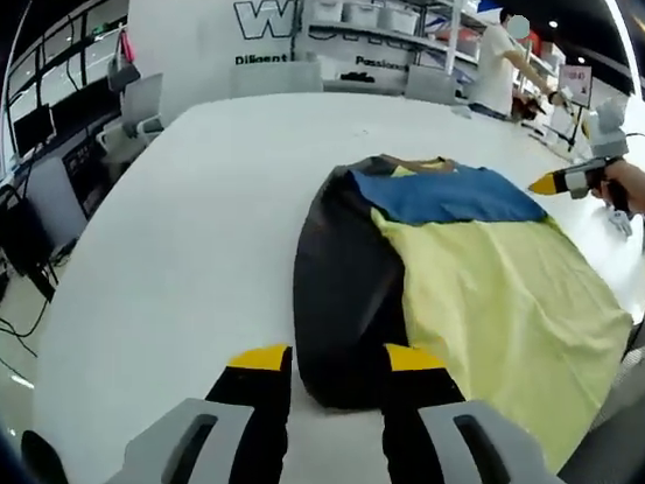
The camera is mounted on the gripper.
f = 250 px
In this image, the depth of the white tabletop at (188, 228) is roughly 23.4 cm.
The range from the camera to the person at (495, 64) is 93.5 cm.
The estimated depth of the dark sleeve at (341, 299) from the camera is 14.7 cm.
From the lens, pixel (397, 202) is about 25.8 cm away.
The camera sees pixel (502, 190) at a depth of 31.7 cm.
